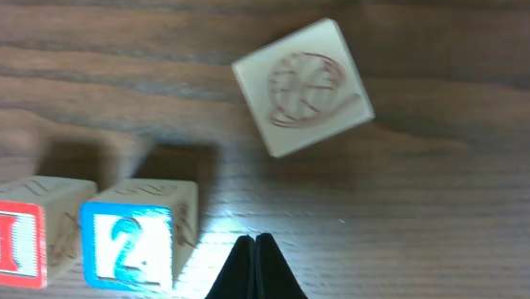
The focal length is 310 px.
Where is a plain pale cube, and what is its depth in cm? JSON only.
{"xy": [298, 78], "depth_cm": 8.5}
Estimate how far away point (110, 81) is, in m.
0.12
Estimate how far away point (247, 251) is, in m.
0.08
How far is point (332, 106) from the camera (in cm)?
8.5
